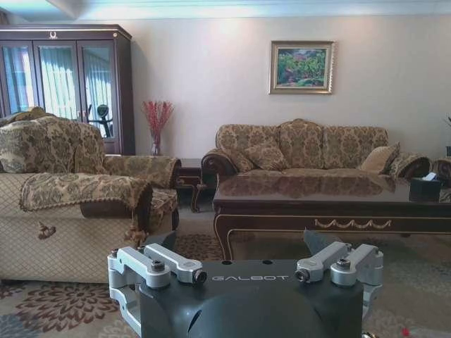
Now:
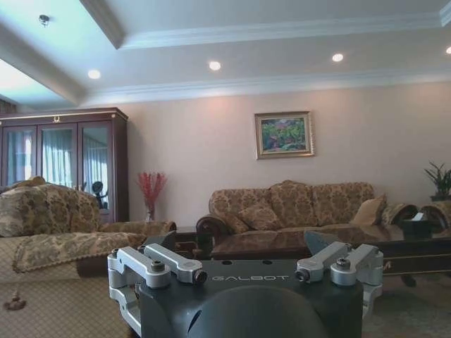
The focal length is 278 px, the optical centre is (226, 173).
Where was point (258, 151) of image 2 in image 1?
[271, 85]
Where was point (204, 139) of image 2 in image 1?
[214, 66]
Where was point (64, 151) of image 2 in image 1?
[64, 71]
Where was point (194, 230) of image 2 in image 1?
[199, 165]
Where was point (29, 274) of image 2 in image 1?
[36, 212]
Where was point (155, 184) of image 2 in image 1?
[161, 114]
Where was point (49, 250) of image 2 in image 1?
[53, 191]
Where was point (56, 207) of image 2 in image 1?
[58, 142]
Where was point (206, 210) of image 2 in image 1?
[212, 145]
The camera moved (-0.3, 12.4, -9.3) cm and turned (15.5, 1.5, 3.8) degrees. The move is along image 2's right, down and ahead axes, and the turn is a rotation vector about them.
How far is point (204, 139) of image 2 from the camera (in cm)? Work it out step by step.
Match in image 1: (214, 66)
Lens distortion: small
Corrected for the turn = (214, 66) rotated by (-15.5, -1.5, -3.8) degrees = (203, 147)
Disparity in y = 147 - 139 = 8 px, too small to triangulate
Depth by eye ~ 384.3 cm
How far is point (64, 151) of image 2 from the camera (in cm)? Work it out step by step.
Match in image 1: (64, 71)
Lens distortion: small
Corrected for the turn = (64, 71) rotated by (-15.5, -1.5, -3.8) degrees = (59, 160)
Disparity in y = 160 - 151 = 9 px, too small to triangulate
Depth by eye ~ 347.2 cm
